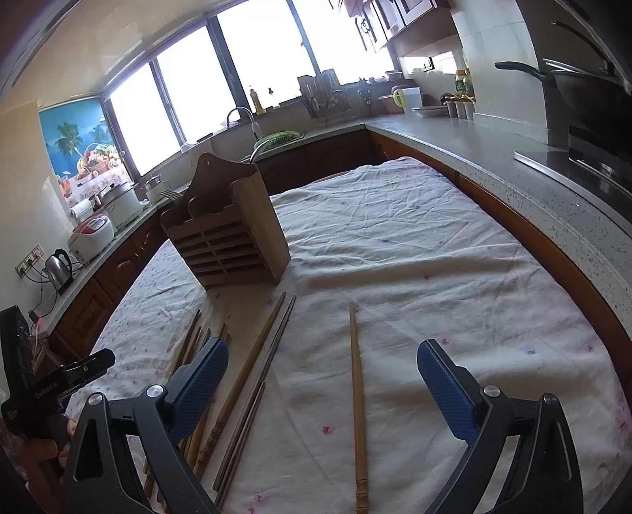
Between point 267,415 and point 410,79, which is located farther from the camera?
point 410,79

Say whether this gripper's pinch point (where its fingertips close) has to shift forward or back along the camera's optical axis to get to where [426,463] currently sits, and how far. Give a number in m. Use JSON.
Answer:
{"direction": "back", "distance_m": 0.022}

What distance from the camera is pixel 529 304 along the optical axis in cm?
16.4

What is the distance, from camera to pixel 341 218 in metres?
0.395

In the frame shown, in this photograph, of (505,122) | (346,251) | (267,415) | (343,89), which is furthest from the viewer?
(343,89)

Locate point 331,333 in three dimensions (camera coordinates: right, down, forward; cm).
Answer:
(0.9, 5.7, 22.2)

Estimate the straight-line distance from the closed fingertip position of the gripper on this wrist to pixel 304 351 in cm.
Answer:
9.3

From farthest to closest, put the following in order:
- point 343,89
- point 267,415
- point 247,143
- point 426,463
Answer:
point 247,143, point 343,89, point 267,415, point 426,463

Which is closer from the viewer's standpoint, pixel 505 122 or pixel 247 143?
pixel 505 122

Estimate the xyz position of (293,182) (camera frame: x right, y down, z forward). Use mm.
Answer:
(-157, -498, 1304)

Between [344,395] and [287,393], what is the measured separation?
0.160 ft

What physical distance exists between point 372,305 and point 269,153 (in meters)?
1.218

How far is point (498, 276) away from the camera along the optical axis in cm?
20.2

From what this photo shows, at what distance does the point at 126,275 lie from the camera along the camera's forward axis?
1020 mm

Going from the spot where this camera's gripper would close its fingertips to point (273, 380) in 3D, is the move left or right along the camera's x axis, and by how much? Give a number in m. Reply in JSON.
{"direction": "left", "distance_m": 0.043}

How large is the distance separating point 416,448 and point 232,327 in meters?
0.229

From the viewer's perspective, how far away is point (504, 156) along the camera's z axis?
1.002ft

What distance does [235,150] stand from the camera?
1618mm

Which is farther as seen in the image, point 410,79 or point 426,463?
point 410,79

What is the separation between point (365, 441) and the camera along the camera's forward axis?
134 millimetres

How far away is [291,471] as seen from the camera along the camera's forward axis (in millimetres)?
128

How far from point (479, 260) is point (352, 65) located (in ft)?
6.463

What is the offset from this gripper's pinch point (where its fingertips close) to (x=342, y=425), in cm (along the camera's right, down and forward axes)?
(1.4, 7.4, 2.0)

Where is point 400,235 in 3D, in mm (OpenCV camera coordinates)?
(104, -47, 306)

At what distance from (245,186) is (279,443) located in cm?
25.5

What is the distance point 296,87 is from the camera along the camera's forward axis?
1498 mm
